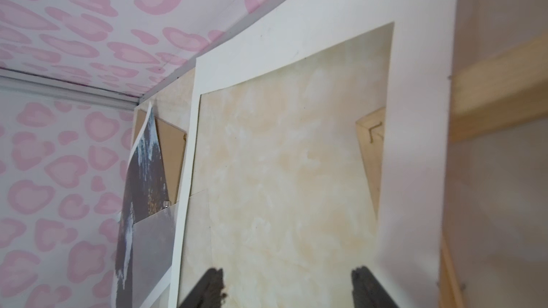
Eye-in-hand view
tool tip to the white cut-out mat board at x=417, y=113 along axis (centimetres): 3.0
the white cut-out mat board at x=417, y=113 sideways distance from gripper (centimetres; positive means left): -5.5
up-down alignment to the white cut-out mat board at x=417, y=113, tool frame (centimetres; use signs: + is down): -5.4
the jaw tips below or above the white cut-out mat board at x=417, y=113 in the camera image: below
